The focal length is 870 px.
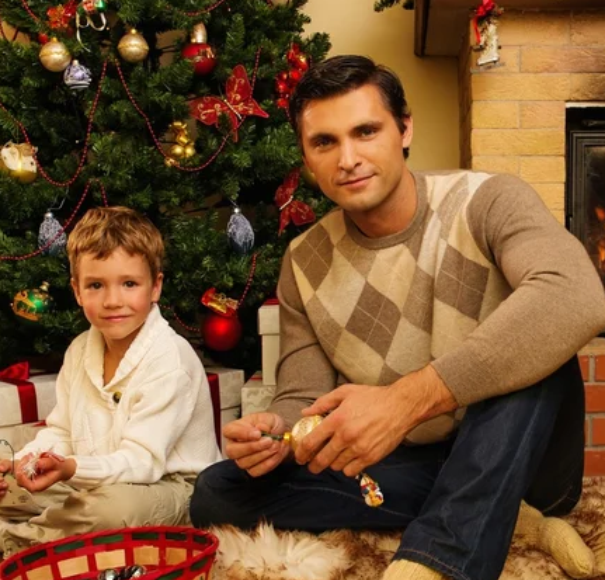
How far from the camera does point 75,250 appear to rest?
1738 millimetres

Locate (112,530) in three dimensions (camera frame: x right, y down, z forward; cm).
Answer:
(-30, 38, 138)

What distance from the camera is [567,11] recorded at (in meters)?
2.26

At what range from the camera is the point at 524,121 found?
2283mm

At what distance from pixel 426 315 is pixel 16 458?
28.7 inches

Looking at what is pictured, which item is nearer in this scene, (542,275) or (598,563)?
(542,275)

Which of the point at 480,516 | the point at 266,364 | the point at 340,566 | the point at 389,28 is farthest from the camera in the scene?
the point at 389,28

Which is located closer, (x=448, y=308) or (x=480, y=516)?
(x=480, y=516)

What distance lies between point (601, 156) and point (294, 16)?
938 mm

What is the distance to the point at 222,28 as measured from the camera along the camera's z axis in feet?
7.71

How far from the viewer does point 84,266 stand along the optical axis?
170cm

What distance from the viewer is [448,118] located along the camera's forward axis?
108 inches

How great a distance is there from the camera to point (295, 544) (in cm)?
137

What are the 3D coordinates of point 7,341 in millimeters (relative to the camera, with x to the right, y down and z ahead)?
(-771, 136, 2272)

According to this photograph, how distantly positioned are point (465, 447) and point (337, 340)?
42 cm

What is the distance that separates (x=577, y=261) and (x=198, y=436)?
87 centimetres

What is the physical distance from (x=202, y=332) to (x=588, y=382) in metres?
1.00

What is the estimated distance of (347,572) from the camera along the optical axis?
4.49 ft

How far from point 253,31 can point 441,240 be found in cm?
111

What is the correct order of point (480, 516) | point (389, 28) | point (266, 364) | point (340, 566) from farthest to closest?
point (389, 28) > point (266, 364) > point (340, 566) > point (480, 516)

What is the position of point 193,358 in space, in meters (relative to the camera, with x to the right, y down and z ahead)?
(-0.22, 0.14, 1.77)

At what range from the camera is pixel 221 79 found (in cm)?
229

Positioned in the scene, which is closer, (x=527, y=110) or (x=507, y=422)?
(x=507, y=422)
